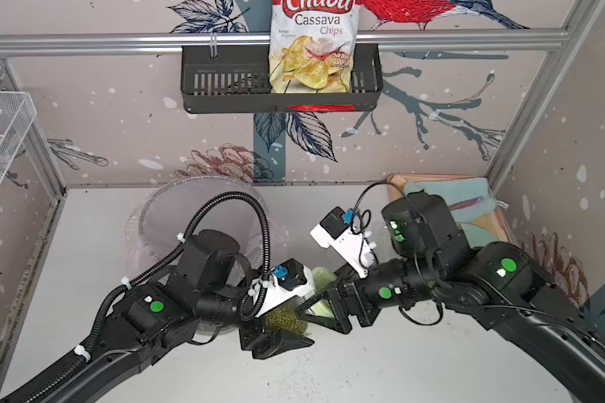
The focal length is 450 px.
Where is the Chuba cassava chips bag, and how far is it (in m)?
(314, 7), 0.860 m
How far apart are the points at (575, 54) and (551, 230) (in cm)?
38.5
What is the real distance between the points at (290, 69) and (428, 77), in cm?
36.3
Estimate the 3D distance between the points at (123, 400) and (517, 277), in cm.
72.7
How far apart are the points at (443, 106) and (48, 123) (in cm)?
98.0
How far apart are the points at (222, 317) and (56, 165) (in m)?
0.85
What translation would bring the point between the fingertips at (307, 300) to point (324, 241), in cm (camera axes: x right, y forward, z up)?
1.6, -5.8, 8.8
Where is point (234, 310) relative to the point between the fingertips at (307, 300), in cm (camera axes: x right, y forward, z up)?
-10.4, -4.9, -0.6
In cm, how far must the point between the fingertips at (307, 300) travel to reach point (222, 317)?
13.1
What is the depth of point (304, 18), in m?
0.87
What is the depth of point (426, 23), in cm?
96.8
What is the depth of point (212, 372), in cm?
90.3
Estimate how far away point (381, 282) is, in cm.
56.5
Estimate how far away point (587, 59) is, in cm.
94.8
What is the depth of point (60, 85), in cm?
105.1
